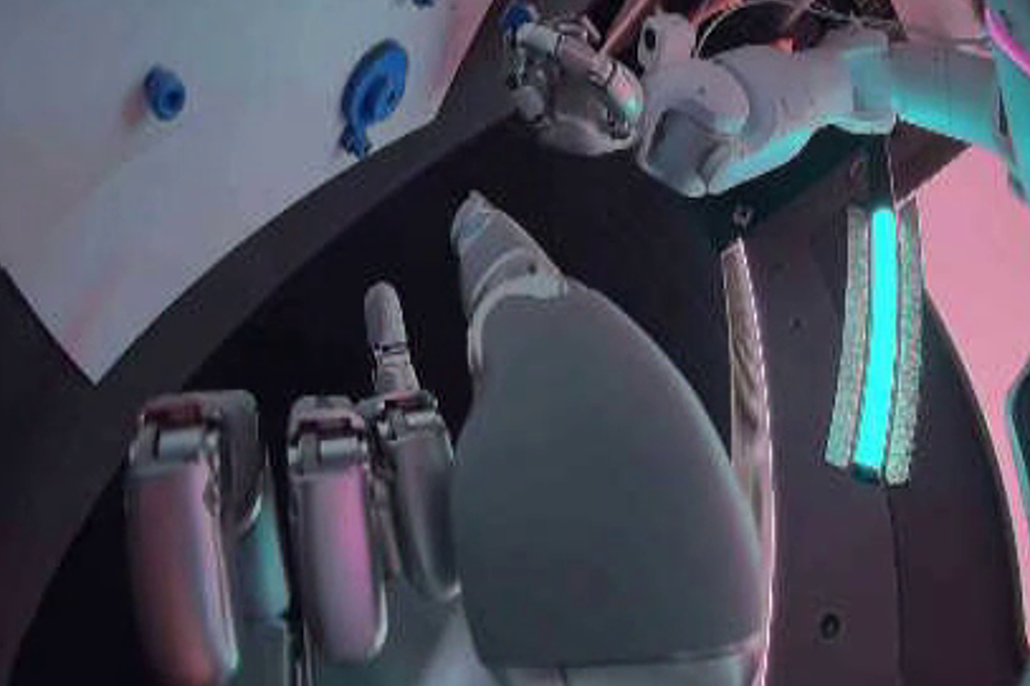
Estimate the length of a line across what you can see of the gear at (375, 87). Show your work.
Physical size ≈ 7.4 cm
Edges: (344, 143), (399, 46)
Size in the image = √((399 − 344)² + (143 − 46)²) = 112 px
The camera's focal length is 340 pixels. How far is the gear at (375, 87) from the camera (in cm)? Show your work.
Distance from the camera = focal length × physical size ÷ size in the image = 340 × 7.4 ÷ 112 = 22.5 cm
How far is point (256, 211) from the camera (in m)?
0.203
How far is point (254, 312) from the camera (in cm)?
30.6
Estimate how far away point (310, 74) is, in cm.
16.0
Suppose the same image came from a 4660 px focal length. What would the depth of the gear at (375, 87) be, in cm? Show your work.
Distance from the camera = focal length × physical size ÷ size in the image = 4660 × 7.4 ÷ 112 = 307.9 cm
